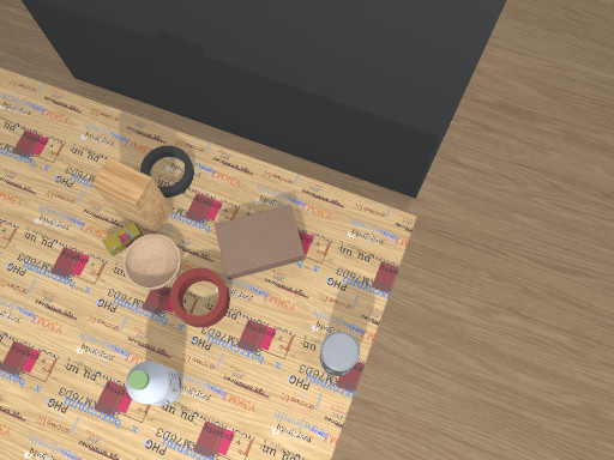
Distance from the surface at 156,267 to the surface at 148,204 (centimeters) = 15.1
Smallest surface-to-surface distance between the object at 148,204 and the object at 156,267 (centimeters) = 0.7
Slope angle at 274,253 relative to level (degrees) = 0
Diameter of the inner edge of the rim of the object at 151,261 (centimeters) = 10.1
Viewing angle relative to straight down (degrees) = 18
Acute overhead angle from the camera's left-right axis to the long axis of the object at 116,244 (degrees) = 34
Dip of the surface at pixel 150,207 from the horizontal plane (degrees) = 90
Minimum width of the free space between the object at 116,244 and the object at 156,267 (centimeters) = 0.9
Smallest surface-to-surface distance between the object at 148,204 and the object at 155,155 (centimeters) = 1.3
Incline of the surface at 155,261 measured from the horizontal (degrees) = 1
